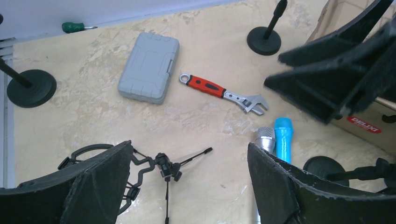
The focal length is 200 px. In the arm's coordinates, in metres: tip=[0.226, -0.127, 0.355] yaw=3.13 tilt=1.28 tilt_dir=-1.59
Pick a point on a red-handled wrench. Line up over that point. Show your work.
Red-handled wrench: pixel (222, 92)
Where the gripper would land: (187, 187)
Offset right in the image ≈ 0.084 m
Offset up in the image ≈ 0.243 m
Image right, in the arm's axes = (cos(yaw), sin(yaw)) = (cos(3.13), sin(3.13)) = (-1.000, 0.012)
Image up, in the arm's axes = (-sin(yaw), cos(yaw)) = (-0.012, -1.000)
Move = offset right × image right + offset up × image up = 0.084 × (-1.000, 0.012) + 0.243 × (-0.012, -1.000) = (-0.087, -0.242) m
Target = tip + move = (0.226, -0.127) + (-0.087, -0.242) = (0.139, -0.369) m
Length of the move = √((-0.087)² + (-0.242)²) = 0.257 m
Lined up already (within 0.02 m)? 0.257 ≥ 0.02, so no
